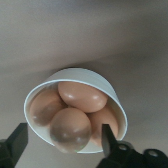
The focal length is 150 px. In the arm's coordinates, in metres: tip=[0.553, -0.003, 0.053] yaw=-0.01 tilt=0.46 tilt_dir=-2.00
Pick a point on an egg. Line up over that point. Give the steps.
Egg: at (70, 130)
Where the gripper would land: (65, 129)
Offset right in the picture ≈ 0.009 m
Offset up in the picture ≈ 0.015 m
Picture right, in the arm's axes = (cos(yaw), sin(yaw)) = (cos(-0.01), sin(-0.01)) = (1.000, -0.010)
Picture up, in the arm's axes = (-sin(yaw), cos(yaw)) = (0.010, 1.000)
Move = offset right * picture right + offset up * picture up = 0.009 * (1.000, -0.010) + 0.015 * (0.010, 1.000) = (0.009, 0.015) m
New position = tip + move = (0.553, -0.003) + (0.009, 0.015) = (0.562, 0.012) m
Distance to move = sqrt(0.009^2 + 0.015^2) = 0.017 m
Lined up already (within 0.02 m)? 0.017 < 0.02, so yes
